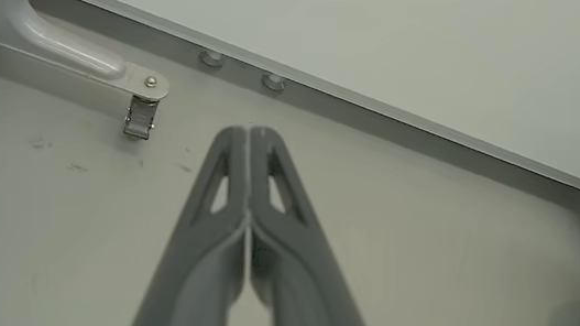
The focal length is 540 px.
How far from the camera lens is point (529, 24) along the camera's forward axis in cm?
68.3

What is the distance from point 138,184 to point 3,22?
234 mm

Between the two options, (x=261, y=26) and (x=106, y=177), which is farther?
(x=261, y=26)

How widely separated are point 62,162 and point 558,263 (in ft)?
2.381

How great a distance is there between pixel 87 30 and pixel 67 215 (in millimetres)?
310

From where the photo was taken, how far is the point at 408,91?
769 mm

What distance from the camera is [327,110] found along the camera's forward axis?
858 mm

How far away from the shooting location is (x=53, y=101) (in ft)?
2.096

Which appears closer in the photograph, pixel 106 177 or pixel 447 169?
pixel 106 177

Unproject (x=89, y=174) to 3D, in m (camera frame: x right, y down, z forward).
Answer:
(-0.229, 0.013, 0.601)

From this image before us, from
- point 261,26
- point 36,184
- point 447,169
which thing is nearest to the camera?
point 36,184

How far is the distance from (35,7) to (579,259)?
35.40 inches

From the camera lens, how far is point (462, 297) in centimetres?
73.4

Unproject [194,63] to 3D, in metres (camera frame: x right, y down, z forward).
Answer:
(-0.144, -0.151, 0.795)

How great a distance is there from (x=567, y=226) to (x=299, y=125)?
474 mm

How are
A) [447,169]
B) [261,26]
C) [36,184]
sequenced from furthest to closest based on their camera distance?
[447,169], [261,26], [36,184]

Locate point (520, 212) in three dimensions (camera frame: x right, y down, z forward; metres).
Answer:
(0.362, 0.075, 0.902)

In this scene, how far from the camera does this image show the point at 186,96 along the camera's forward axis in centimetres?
74.6

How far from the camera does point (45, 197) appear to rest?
1.839 feet

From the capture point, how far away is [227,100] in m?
0.776

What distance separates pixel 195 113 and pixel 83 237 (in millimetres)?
246

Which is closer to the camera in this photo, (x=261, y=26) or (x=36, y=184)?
(x=36, y=184)

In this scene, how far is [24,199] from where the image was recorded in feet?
1.800
